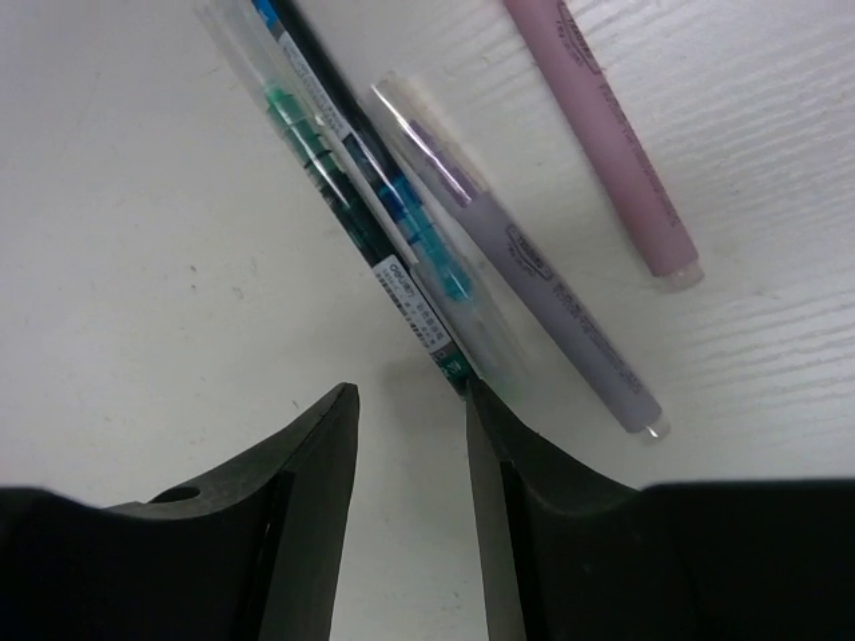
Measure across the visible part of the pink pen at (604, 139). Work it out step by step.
Real size ≈ 1.1 cm
Edge pixels: (586, 149), (629, 126)
Size in the image = sqrt((629 - 586)^2 + (149 - 126)^2) = 49 px
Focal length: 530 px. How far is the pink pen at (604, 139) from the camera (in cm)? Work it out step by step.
Depth = focal length * real size / size in the image = 530 * 1.1 / 49 = 11.9 cm
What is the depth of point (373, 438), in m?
0.184
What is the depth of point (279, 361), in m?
0.185
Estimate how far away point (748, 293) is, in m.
0.129
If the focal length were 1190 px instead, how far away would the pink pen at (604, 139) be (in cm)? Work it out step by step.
Depth = focal length * real size / size in the image = 1190 * 1.1 / 49 = 26.7 cm
